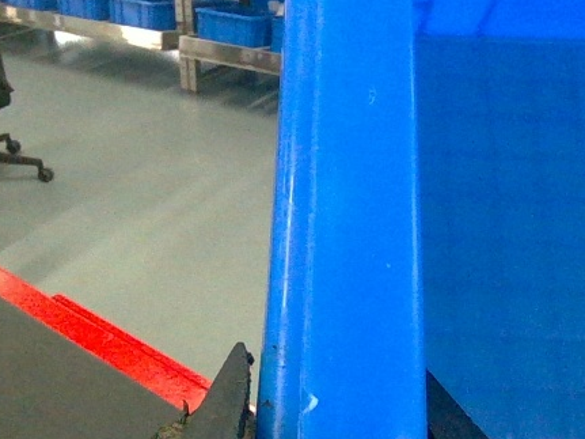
1. Find the distance between point (230, 416) and the camera. Reply in plain English.
Point (230, 416) sits about 0.080m away.
2. Find the distance between point (424, 432) and the camera. Reply in plain English.
Point (424, 432) sits about 0.074m away.
3. Find the distance between point (311, 393) and the camera. Reply in plain English.
Point (311, 393) sits about 0.069m away.
4. Find the distance between point (61, 320) and the camera. Reply in plain English.
Point (61, 320) sits about 0.529m away.
5. Find the distance between point (274, 383) and the camera. Reply in plain English.
Point (274, 383) sits about 0.077m away.
6. Find the distance between point (372, 207) and the camera. Reply in plain English.
Point (372, 207) sits about 0.075m away.
7. Give the 3D distance separating point (386, 185) and point (61, 320). Reply in plain English.
It comes to 0.523m.
8. Estimate the distance between the camera and point (386, 185). Reply in plain English.
Maybe 0.075m.
